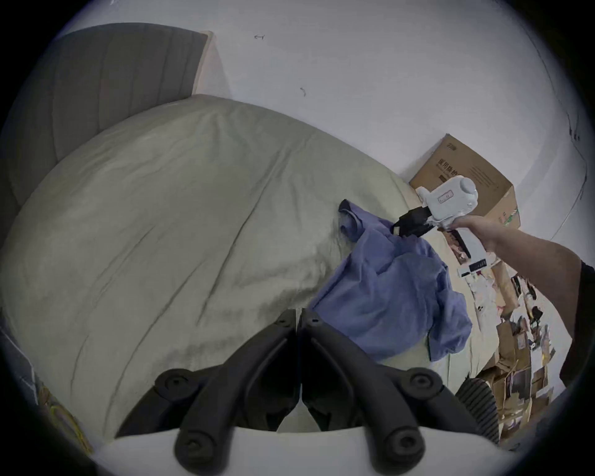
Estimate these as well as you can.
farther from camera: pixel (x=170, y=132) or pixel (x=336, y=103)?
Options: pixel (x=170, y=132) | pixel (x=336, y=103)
pixel (x=336, y=103)
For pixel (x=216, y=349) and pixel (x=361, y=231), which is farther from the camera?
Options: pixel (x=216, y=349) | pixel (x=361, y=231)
pixel (x=361, y=231)
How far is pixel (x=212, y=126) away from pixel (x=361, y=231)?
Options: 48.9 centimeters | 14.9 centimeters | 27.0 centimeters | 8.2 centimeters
48.9 centimeters
